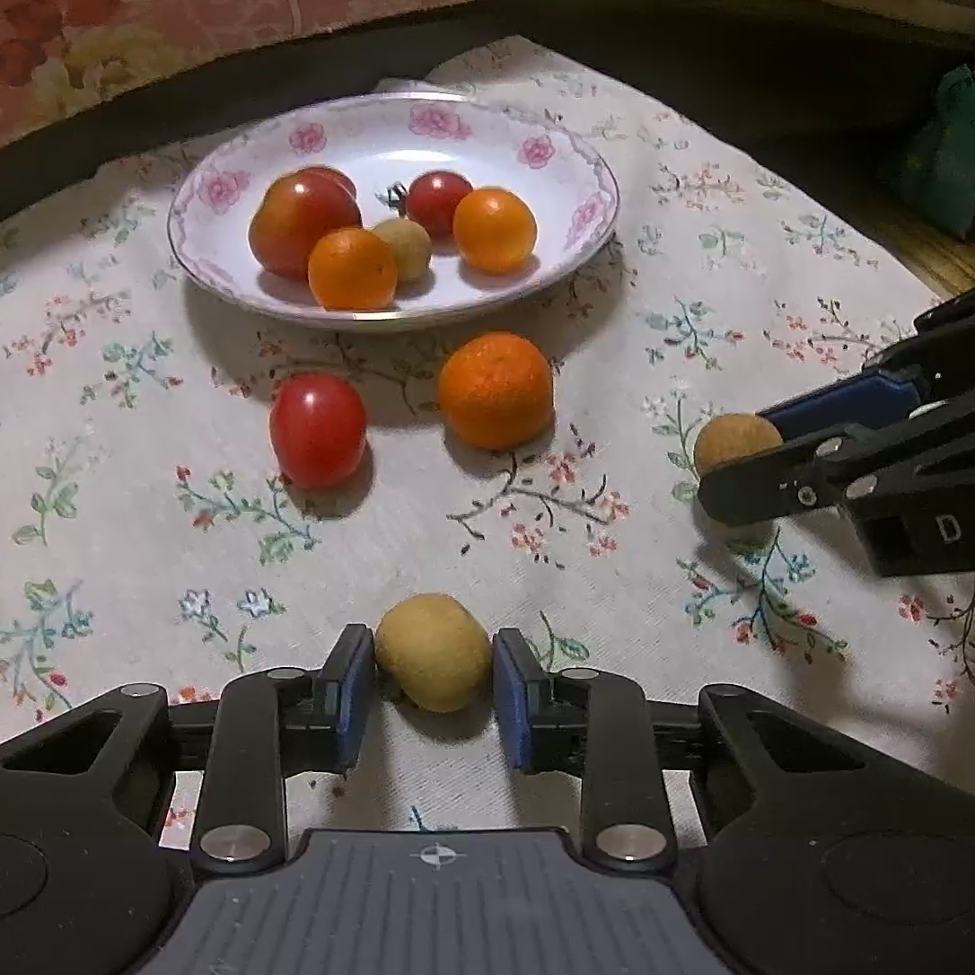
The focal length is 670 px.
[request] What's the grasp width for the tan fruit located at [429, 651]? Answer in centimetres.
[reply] About 2.8 centimetres.
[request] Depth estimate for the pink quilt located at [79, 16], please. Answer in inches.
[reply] It's roughly 9.9 inches from the lens.
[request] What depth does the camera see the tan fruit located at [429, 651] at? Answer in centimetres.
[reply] It's 14.3 centimetres away.
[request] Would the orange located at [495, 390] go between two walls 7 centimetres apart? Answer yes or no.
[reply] Yes
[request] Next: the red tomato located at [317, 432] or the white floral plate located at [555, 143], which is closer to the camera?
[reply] Should be the red tomato.
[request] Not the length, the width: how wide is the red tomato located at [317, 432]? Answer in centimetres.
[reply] I'd estimate 2.9 centimetres.
